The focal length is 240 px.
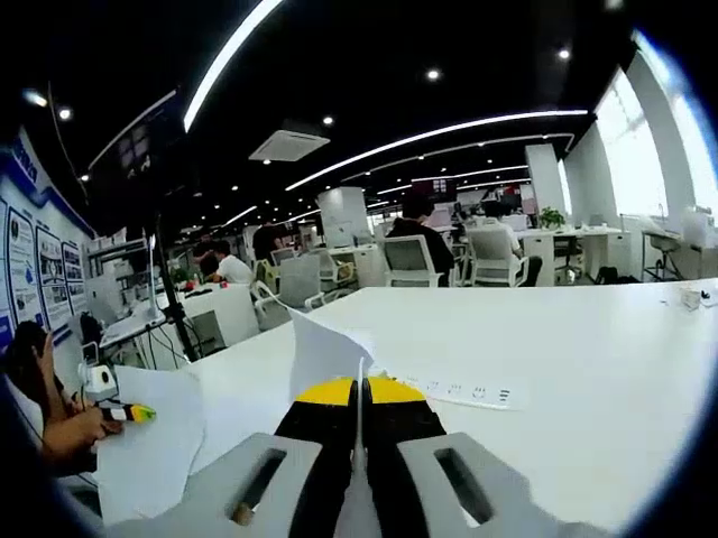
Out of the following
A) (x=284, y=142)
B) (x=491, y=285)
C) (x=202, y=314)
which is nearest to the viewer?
(x=202, y=314)

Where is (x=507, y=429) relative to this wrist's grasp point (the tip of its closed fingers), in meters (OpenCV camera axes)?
(0.182, 0.150, 0.083)

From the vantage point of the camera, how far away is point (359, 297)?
1.01m

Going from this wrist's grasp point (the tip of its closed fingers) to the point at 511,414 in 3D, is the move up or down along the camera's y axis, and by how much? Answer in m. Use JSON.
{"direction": "down", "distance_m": 0.142}

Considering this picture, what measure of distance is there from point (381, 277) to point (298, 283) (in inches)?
74.23

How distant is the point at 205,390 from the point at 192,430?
0.15m

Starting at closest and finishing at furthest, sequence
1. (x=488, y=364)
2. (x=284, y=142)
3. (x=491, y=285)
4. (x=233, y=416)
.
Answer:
1. (x=233, y=416)
2. (x=488, y=364)
3. (x=491, y=285)
4. (x=284, y=142)

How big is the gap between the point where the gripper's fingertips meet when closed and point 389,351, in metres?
0.40

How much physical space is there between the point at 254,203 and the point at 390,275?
5.13m

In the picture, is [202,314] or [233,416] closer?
[233,416]

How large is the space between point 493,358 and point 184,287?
3.14m

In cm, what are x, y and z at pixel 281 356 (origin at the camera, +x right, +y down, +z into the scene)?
(-19.9, 21.6, 55.3)

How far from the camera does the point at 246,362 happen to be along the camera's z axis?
0.53 meters

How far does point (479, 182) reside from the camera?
5.29 m

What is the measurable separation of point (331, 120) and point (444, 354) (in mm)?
3146

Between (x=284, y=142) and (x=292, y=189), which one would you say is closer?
(x=284, y=142)

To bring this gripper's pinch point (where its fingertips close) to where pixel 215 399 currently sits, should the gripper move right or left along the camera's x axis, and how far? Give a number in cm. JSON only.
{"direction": "left", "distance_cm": 30.7}

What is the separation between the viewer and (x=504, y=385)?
300 mm

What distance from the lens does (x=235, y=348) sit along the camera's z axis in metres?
0.63

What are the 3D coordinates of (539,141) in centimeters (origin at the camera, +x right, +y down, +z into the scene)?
(398.7, -290.7, 348.7)

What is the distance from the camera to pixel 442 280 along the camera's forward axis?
6.194 ft

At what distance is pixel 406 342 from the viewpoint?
53.6 cm

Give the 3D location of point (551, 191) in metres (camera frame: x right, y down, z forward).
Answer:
(4.204, -1.786, 3.669)

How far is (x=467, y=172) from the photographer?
548.2 centimetres

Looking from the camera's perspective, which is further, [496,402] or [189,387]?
[189,387]

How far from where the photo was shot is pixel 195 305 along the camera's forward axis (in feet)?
5.48

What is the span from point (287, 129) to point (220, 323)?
239.8cm
